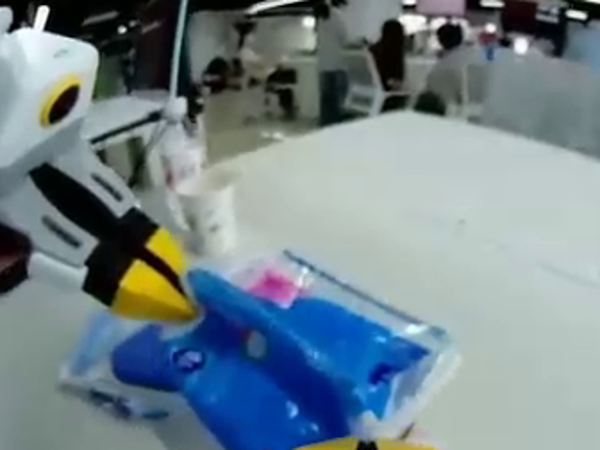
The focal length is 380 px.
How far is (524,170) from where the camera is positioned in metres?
0.635

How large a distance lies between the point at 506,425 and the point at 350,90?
10.779 ft

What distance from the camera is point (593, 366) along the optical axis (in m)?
0.230

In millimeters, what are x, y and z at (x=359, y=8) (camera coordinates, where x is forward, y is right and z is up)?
(4932, 748, 3255)

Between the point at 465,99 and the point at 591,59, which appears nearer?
the point at 591,59

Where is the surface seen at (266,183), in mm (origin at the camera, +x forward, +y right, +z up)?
(641, -57, 72)

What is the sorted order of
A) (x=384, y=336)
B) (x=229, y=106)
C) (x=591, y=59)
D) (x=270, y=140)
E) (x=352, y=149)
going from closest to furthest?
(x=384, y=336), (x=352, y=149), (x=591, y=59), (x=270, y=140), (x=229, y=106)

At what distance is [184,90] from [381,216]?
1.670 feet

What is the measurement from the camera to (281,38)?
507.4cm

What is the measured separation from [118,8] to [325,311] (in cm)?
620.7

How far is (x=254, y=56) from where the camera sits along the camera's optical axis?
14.451 feet

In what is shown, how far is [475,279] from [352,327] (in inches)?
9.50

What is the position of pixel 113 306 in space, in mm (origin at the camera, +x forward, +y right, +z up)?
(176, -98, -38)

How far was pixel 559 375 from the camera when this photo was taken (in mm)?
232

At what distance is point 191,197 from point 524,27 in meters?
3.378

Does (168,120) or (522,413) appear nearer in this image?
(522,413)

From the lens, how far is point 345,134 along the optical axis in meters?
0.891

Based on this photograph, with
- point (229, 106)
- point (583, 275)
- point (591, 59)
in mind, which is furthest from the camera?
point (229, 106)

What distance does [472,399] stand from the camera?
9.14 inches

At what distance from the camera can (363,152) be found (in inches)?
29.54

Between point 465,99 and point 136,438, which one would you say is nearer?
point 136,438

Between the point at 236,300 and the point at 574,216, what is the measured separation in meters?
0.521

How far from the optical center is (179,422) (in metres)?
0.243
